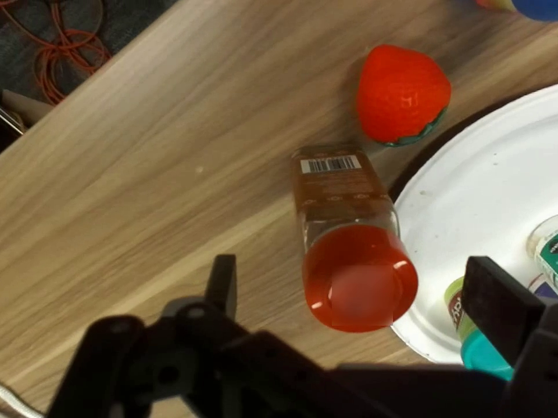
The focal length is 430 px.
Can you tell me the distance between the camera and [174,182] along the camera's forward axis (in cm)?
25.7

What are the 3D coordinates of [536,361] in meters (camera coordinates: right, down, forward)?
(0.053, 0.032, 0.090)

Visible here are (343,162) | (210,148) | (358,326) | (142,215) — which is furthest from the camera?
(142,215)

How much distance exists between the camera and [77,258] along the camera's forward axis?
28.3 cm

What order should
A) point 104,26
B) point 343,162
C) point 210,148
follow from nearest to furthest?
point 343,162 < point 210,148 < point 104,26

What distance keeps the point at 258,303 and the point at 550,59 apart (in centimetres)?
22.9

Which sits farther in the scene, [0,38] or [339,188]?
[0,38]

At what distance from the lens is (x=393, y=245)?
15.9 centimetres

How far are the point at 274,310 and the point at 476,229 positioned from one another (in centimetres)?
14.8

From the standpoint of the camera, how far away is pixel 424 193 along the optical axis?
0.792 feet

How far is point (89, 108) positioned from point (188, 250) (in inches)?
4.16

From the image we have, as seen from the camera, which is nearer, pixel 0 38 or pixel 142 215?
pixel 142 215

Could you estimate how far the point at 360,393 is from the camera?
7.8cm

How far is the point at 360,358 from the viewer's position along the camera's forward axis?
13.25 inches

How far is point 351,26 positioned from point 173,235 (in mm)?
163

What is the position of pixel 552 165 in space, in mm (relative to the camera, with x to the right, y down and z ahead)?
(161, -26, 255)

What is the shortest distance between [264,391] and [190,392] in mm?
41

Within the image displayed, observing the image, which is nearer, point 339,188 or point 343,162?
point 339,188

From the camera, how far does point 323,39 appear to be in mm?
220

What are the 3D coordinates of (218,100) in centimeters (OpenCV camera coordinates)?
(-3.3, -6.0, 23.4)

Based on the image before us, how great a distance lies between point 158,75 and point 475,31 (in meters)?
0.17

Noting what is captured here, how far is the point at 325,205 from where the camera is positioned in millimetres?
177

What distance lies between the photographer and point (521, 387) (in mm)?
80
